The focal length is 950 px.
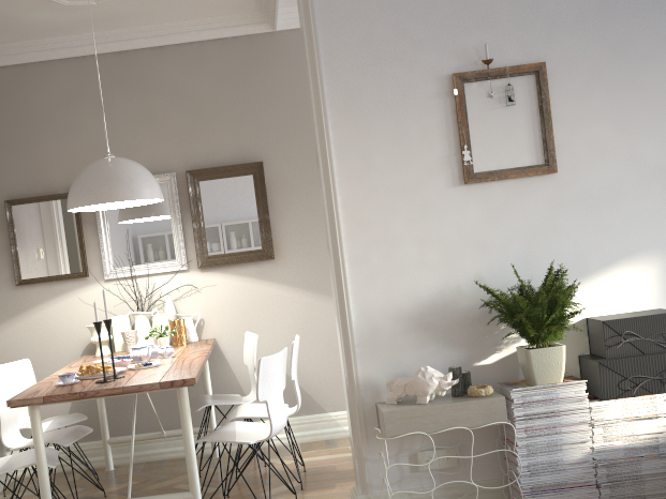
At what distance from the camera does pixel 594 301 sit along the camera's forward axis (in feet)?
13.7

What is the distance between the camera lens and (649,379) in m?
3.92

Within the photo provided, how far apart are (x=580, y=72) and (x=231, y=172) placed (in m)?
2.62

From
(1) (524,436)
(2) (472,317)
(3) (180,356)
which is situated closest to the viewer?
(1) (524,436)

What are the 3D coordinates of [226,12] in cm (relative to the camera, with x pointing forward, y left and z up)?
(600, 67, 148)

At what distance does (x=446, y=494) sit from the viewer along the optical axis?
13.4ft

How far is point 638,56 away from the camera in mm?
4187

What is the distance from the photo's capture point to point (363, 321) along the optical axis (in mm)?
4091

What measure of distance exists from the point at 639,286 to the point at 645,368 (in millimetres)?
417

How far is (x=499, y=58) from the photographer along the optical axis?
163 inches

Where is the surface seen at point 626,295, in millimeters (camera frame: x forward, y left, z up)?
(4180, -1248, -198)

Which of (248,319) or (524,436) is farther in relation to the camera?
(248,319)

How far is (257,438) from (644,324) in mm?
1792

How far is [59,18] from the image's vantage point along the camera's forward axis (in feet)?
18.3

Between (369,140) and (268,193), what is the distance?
2.17 metres

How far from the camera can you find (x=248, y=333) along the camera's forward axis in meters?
5.92

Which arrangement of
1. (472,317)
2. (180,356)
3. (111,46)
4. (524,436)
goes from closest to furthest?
(524,436), (472,317), (180,356), (111,46)

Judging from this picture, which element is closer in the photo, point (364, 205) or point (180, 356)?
point (364, 205)

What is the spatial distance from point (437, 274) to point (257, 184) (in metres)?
2.31

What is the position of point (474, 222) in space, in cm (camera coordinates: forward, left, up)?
(413, -60, 11)

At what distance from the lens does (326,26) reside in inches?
161

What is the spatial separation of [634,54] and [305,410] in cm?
311

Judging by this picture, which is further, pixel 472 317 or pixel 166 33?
pixel 166 33
